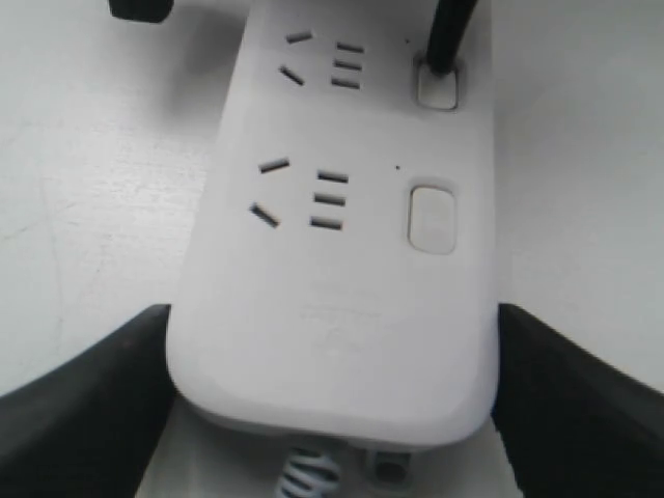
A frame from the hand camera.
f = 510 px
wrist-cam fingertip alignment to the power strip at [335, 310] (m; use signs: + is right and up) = [-0.001, +0.017]
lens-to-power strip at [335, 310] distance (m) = 0.108
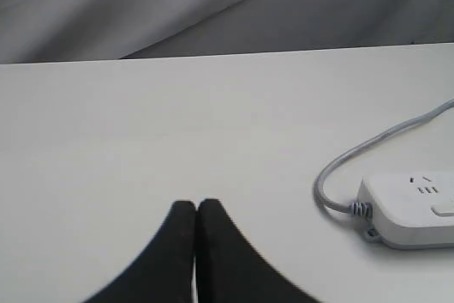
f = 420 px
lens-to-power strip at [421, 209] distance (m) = 0.345
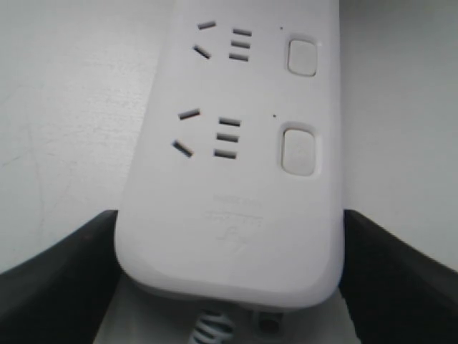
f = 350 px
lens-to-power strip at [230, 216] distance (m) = 0.109
